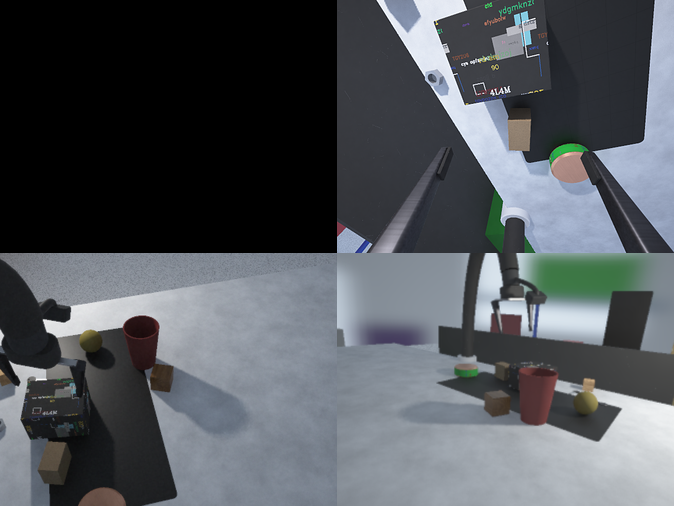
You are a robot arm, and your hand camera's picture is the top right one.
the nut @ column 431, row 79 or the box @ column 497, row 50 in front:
The box.
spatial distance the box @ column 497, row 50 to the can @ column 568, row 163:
23.8 cm.
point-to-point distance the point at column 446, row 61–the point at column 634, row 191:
49.7 cm.
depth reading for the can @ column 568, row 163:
28.6 cm.
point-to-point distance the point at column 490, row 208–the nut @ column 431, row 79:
99.6 cm.
